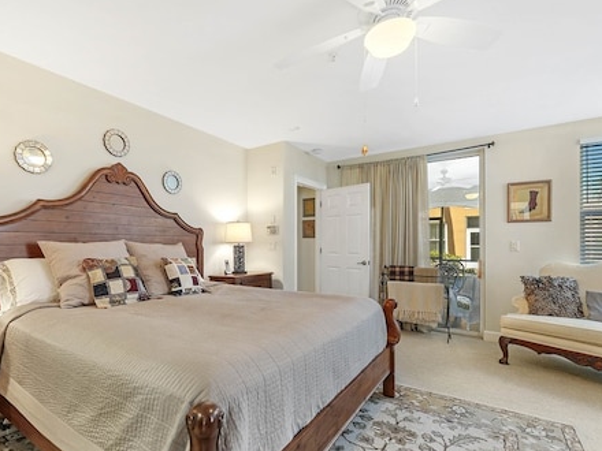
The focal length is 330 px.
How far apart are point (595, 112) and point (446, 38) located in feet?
9.50

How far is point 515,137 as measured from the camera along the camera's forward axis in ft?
14.4

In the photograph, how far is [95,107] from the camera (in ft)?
9.20

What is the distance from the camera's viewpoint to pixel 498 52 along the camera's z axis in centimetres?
269

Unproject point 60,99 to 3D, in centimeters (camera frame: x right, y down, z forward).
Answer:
(-197, -103, 257)

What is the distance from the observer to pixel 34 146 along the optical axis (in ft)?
7.79

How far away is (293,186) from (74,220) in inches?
108

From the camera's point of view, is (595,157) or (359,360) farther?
(595,157)

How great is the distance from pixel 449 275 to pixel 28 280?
448 cm

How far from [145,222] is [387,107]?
2.64m

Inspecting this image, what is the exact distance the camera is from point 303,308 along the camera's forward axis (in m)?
2.08

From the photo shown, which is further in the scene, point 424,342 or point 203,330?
point 424,342

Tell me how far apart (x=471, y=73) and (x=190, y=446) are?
10.5ft

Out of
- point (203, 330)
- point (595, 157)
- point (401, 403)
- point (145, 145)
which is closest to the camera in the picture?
point (203, 330)

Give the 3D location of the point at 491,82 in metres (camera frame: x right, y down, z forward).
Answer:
(1.55, -1.17, 3.14)

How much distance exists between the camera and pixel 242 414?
1033 mm

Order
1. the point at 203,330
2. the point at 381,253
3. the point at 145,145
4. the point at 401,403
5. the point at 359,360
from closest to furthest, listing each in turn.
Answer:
the point at 203,330 → the point at 359,360 → the point at 401,403 → the point at 145,145 → the point at 381,253

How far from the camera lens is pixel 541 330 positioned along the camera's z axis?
10.6 ft

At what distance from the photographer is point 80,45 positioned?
2.23 meters

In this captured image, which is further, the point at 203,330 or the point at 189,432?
the point at 203,330

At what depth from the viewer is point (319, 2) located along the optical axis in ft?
6.61

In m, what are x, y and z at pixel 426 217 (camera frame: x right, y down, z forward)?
(1.63, -0.07, 4.78)

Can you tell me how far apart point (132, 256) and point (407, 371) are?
8.80 feet
